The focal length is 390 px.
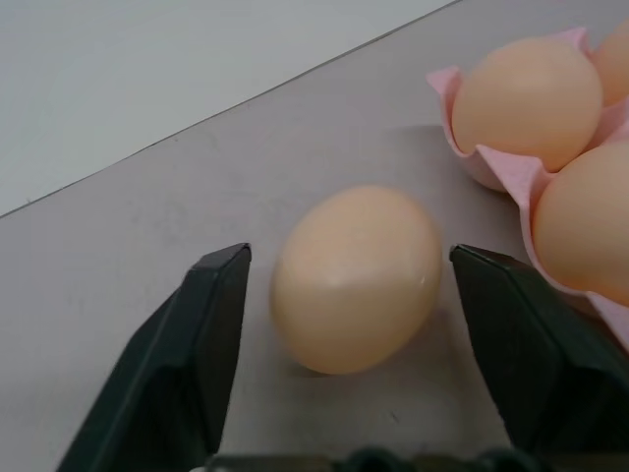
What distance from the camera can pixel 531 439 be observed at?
66 mm

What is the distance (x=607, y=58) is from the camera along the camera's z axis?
11.6cm

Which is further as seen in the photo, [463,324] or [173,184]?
[173,184]

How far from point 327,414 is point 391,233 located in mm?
45

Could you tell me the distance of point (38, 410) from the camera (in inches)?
4.03

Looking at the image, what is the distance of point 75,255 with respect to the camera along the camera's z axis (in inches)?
5.20

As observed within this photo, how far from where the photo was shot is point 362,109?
16.5 centimetres

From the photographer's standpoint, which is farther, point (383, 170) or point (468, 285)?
point (383, 170)

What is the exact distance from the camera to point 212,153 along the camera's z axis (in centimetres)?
15.6

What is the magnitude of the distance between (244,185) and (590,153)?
10.7cm

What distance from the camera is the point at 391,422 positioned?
8.8 cm

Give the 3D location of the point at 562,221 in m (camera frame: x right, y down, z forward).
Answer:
(0.053, -0.003, 0.081)

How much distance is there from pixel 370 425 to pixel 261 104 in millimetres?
137

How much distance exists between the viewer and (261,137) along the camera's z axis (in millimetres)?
160

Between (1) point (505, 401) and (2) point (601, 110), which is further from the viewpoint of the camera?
(2) point (601, 110)

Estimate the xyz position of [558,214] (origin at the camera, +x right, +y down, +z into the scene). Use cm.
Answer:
(5.3, -0.5, 8.3)

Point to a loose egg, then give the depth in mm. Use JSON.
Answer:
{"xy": [355, 276], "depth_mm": 84}

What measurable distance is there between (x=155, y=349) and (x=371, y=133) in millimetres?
122
